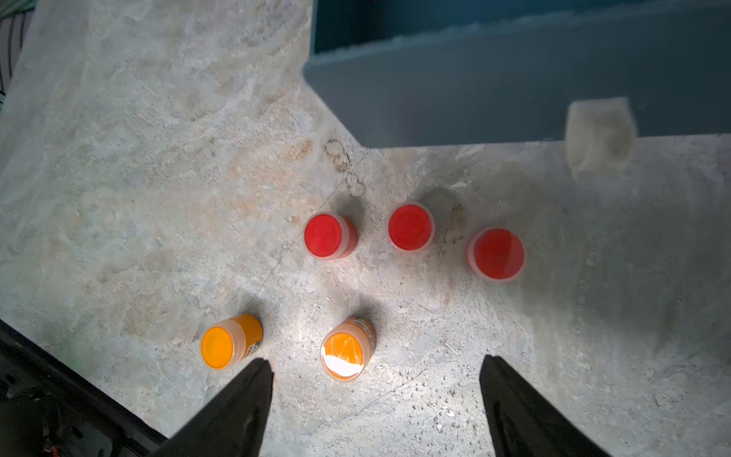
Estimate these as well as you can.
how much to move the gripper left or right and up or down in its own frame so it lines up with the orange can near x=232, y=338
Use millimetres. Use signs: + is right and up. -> -107, -71
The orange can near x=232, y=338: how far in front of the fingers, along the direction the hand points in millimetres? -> 75
